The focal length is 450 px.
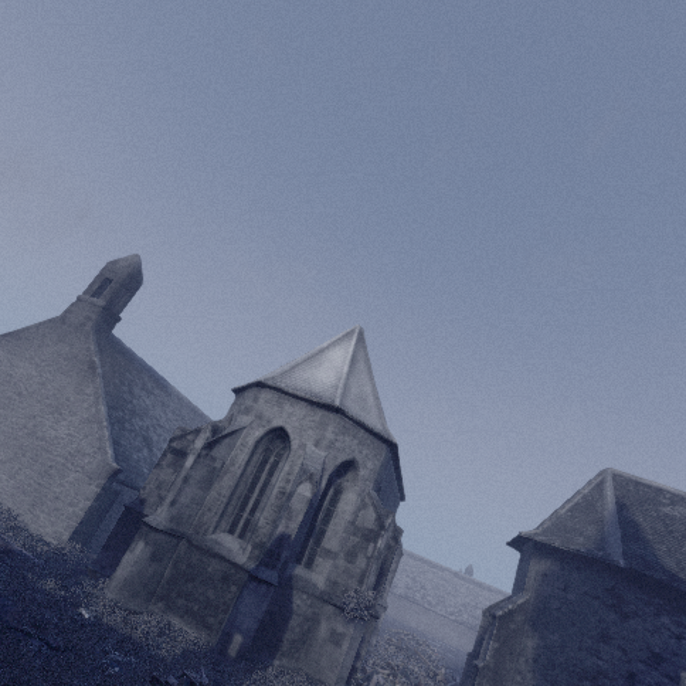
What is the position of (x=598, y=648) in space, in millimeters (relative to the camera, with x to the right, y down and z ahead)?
(8665, 10392, 14697)

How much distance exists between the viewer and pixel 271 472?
48.0ft

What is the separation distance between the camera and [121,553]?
49.3ft

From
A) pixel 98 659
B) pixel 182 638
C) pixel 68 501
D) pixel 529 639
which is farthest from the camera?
pixel 68 501

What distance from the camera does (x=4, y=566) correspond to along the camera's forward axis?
11.6 metres

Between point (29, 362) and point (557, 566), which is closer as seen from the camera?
point (557, 566)

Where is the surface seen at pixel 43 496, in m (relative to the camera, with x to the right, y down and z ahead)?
(-11.69, 6.11, 18.11)

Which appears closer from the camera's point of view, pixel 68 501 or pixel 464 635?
pixel 68 501

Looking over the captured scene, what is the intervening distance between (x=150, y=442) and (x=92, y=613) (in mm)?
13342

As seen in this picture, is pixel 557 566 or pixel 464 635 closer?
pixel 557 566

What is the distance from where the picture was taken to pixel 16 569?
1080cm

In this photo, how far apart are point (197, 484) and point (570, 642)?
1401cm

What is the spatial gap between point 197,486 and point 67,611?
443 cm

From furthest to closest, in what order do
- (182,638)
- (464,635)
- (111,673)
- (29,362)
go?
(464,635) → (29,362) → (182,638) → (111,673)

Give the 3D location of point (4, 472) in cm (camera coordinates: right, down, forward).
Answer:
(-1383, 543, 1909)

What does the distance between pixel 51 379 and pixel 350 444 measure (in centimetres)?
1496

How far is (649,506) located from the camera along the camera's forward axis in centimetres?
1833

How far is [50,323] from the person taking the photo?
2293 cm

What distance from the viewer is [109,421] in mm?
20367

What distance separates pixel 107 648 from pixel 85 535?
9.98 m

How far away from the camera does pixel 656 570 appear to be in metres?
15.2

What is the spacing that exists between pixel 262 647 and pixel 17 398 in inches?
635

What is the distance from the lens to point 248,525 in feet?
45.6
